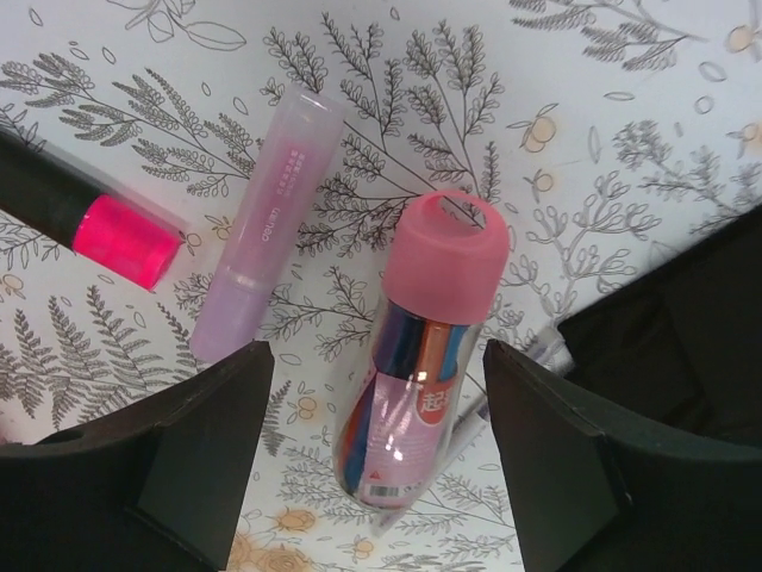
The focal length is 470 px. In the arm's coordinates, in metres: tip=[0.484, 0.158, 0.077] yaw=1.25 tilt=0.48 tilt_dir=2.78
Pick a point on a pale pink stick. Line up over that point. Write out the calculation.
Pale pink stick: at (268, 227)
Spot straight below the gripper: (376, 310)
Gap right in the image ~ -0.039 m
Gap up in the image ~ 0.031 m
Image right, in the arm's axes = (cos(yaw), sin(yaw)) = (cos(1.25), sin(1.25)) = (0.315, 0.949)
Image up, in the arm's axes = (-sin(yaw), cos(yaw)) = (-0.949, 0.315)
Move = gap right * image right + gap up * image up = -0.039 * (0.315, 0.949) + 0.031 * (-0.949, 0.315) = (-0.042, -0.027) m
New position = tip + move = (0.484, 0.158) + (-0.042, -0.027) = (0.442, 0.131) m
Distance to move = sqrt((-0.042)**2 + (-0.027)**2) = 0.050 m
Already lined up (within 0.02 m)? 0.050 >= 0.02, so no
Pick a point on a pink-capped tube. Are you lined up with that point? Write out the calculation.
Pink-capped tube: at (411, 358)
Spot straight below the gripper: (376, 310)
Gap right in the image ~ 0.013 m
Gap up in the image ~ -0.013 m
Image right, in the arm's axes = (cos(yaw), sin(yaw)) = (cos(1.25), sin(1.25)) = (0.315, 0.949)
Image up, in the arm's axes = (-sin(yaw), cos(yaw)) = (-0.949, 0.315)
Move = gap right * image right + gap up * image up = 0.013 * (0.315, 0.949) + (-0.013) * (-0.949, 0.315) = (0.016, 0.008) m
New position = tip + move = (0.484, 0.158) + (0.016, 0.008) = (0.500, 0.166) m
Distance to move = sqrt(0.016**2 + 0.008**2) = 0.018 m
Lined up (within 0.02 m)? 0.018 < 0.02, so yes
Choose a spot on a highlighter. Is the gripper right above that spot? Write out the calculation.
Highlighter: at (113, 238)
Spot straight below the gripper: (376, 310)
Gap right in the image ~ -0.099 m
Gap up in the image ~ 0.026 m
Image right, in the arm's axes = (cos(yaw), sin(yaw)) = (cos(1.25), sin(1.25)) = (0.315, 0.949)
Image up, in the arm's axes = (-sin(yaw), cos(yaw)) = (-0.949, 0.315)
Move = gap right * image right + gap up * image up = -0.099 * (0.315, 0.949) + 0.026 * (-0.949, 0.315) = (-0.056, -0.086) m
New position = tip + move = (0.484, 0.158) + (-0.056, -0.086) = (0.428, 0.072) m
Distance to move = sqrt((-0.056)**2 + (-0.086)**2) = 0.103 m
Lined up (within 0.02 m)? 0.103 >= 0.02, so no
